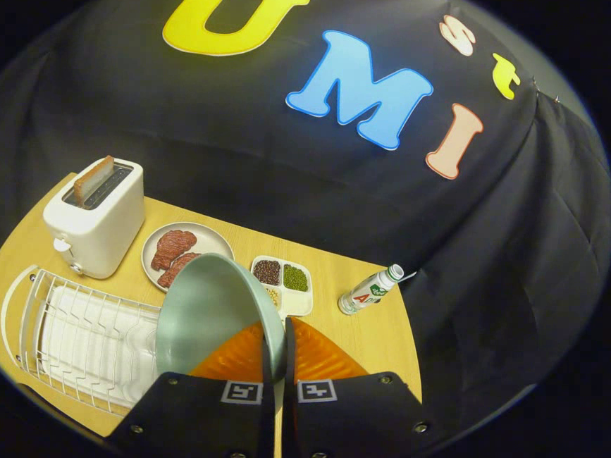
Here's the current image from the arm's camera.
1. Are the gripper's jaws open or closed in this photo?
Closed, holding something
2. What's the range from the camera to the spot at pixel x=390, y=167? Use a full sentence.
The spot at pixel x=390, y=167 appears at a camera distance of 65.0 cm.
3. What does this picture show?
A gripper with orange fingers holds a pale green bowl over a wooden table with a white toaster, a plate of meat, a divided dish, a bottle and a white rack, in front of a dark cloth with colourful letters.
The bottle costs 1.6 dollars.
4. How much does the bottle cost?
The bottle costs 1.6 dollars.
5. The matt wood-look table seen at x=361, y=331 is how far from the camera? Use a full sentence.
Measured from the camera, the matt wood-look table seen at x=361, y=331 is 52.9 cm away.
6. Please tell me whether the spot at pixel x=144, y=244 or the spot at pixel x=202, y=231 is farther from the camera. Use a full sentence.
In this photo, of the spot at pixel x=144, y=244 and the spot at pixel x=202, y=231, the more distant one is the spot at pixel x=202, y=231.
7. Along the viewing direction, how far away is the spot at pixel x=268, y=138? Use a full sentence.
The camera sees the spot at pixel x=268, y=138 at a depth of 54.3 cm.
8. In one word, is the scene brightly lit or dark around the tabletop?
Bright
